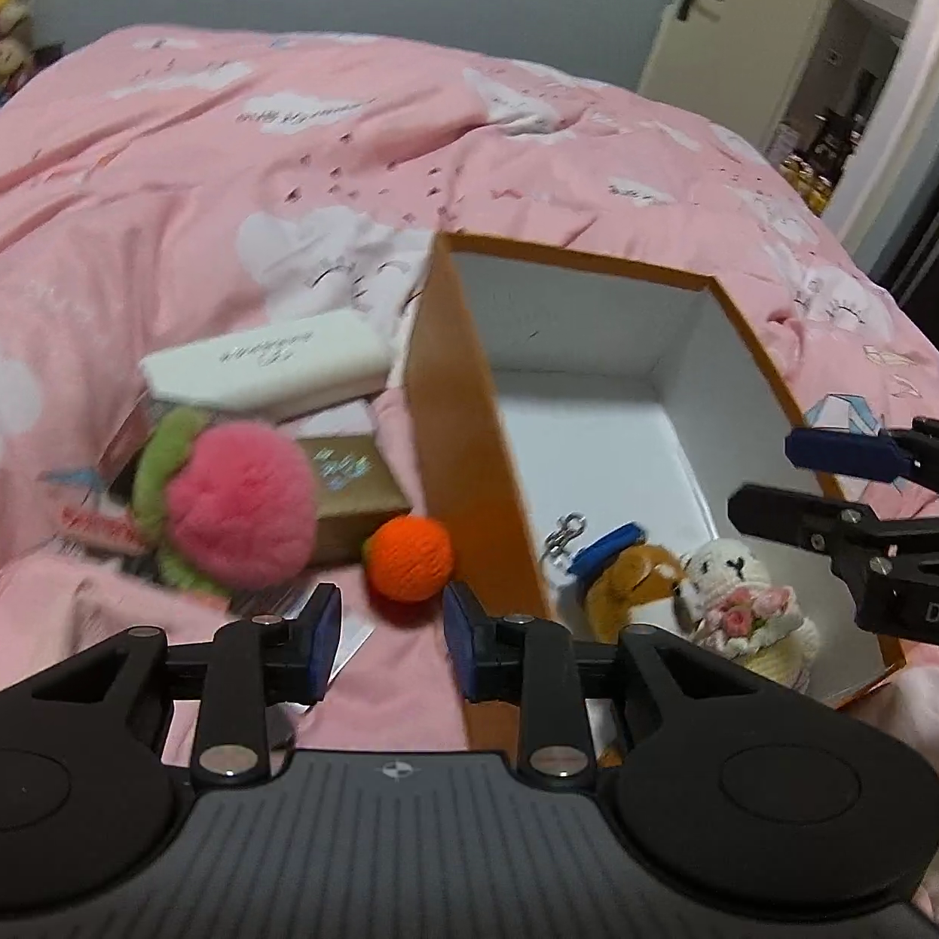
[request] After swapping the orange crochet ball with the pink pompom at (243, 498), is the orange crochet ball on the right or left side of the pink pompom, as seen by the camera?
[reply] left
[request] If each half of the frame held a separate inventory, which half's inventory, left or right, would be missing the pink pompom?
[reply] right
